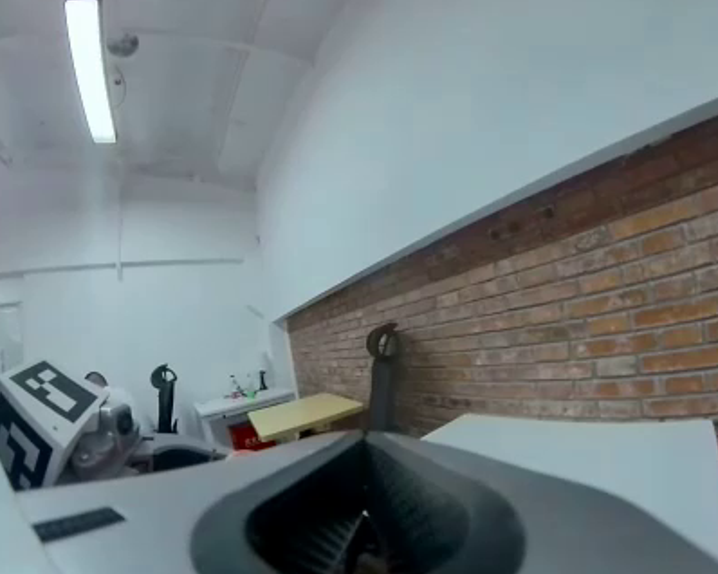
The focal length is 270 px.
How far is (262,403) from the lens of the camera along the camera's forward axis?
1.826 metres

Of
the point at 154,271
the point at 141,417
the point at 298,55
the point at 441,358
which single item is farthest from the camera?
the point at 154,271

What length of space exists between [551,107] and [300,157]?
1.566 metres

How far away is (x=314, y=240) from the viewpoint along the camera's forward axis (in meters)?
1.581

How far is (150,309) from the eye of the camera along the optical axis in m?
1.937

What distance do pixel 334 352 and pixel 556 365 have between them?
1.308 m

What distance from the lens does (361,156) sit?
117.5 cm

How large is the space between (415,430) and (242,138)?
257.8cm

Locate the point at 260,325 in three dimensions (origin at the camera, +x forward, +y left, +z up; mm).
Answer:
(2399, 891, -344)

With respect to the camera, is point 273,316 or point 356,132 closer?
point 356,132

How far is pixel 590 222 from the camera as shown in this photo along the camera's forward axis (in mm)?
567

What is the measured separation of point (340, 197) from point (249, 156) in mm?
1663

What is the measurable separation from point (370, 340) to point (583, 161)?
87.0 centimetres

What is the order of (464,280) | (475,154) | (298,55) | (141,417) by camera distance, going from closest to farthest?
(475,154) → (464,280) → (298,55) → (141,417)

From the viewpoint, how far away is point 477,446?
638mm

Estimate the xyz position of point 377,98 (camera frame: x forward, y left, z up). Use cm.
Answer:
(106.0, -6.9, 82.2)

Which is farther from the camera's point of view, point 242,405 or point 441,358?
point 242,405

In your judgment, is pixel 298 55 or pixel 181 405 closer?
pixel 298 55

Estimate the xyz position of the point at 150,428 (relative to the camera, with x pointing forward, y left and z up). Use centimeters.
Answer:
(167.3, 160.5, -104.4)

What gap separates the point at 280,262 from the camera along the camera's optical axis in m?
2.103

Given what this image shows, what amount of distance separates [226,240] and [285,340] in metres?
1.081

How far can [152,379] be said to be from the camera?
4.696 feet

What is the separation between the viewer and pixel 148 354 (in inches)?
72.24
